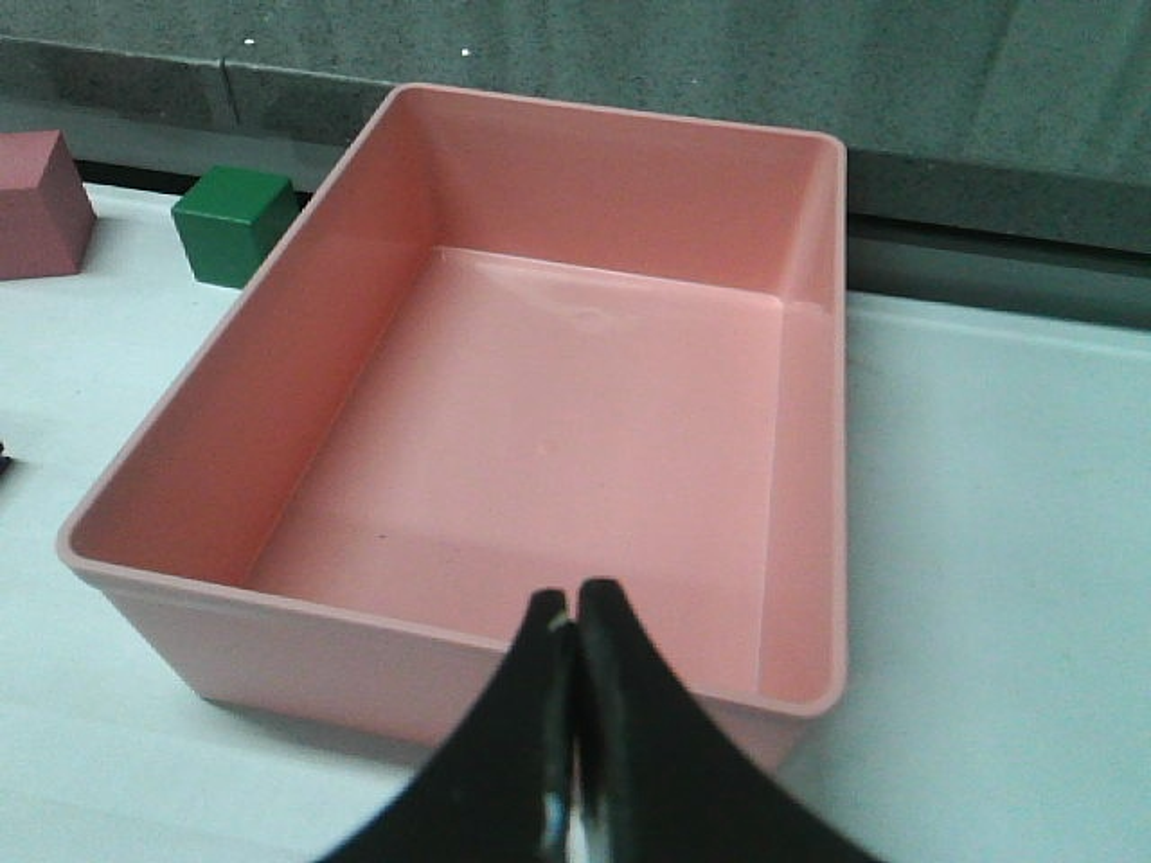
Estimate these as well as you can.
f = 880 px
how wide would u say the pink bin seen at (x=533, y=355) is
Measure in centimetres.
That'd be about 23.7 cm.
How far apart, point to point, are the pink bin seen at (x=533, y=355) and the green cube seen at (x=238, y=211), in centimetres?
About 17.8 cm.
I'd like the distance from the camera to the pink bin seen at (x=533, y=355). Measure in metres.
The pink bin seen at (x=533, y=355) sits about 0.482 m away.
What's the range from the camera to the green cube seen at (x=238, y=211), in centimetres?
Its depth is about 48.4 cm.
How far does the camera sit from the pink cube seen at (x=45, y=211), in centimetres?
Roughly 48.7 cm.
